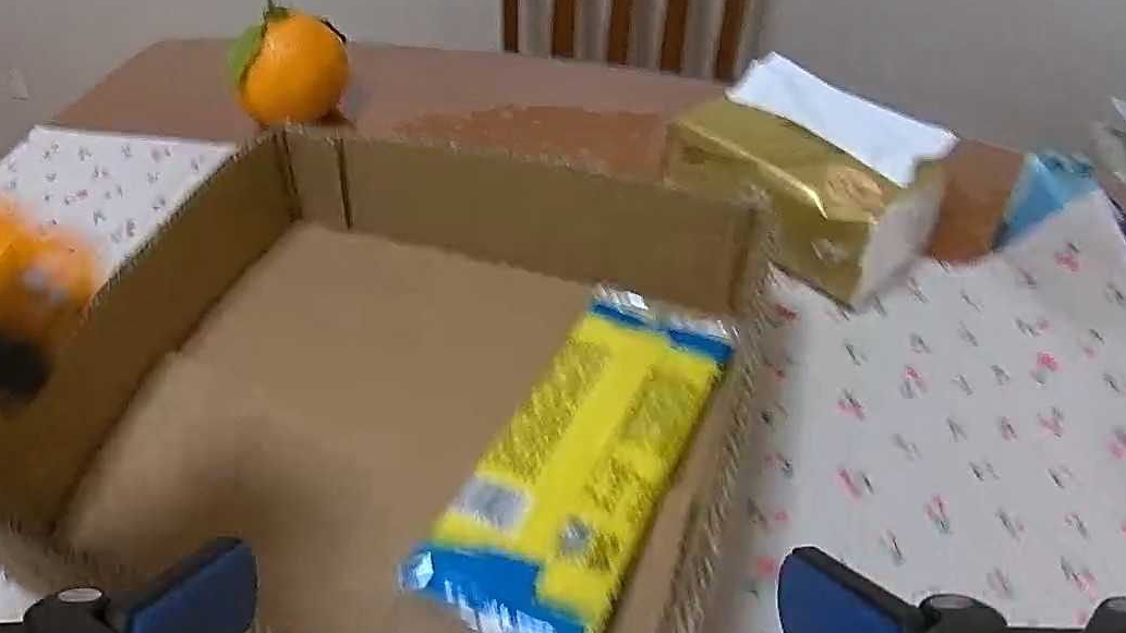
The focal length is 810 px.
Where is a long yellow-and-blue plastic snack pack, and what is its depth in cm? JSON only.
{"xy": [533, 550], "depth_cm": 26.6}
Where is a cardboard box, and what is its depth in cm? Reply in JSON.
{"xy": [297, 374], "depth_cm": 35.1}
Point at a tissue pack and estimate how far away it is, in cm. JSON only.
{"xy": [854, 226], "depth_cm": 36.7}
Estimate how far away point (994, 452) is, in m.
0.33
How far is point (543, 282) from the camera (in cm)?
39.7
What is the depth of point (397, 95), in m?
0.56
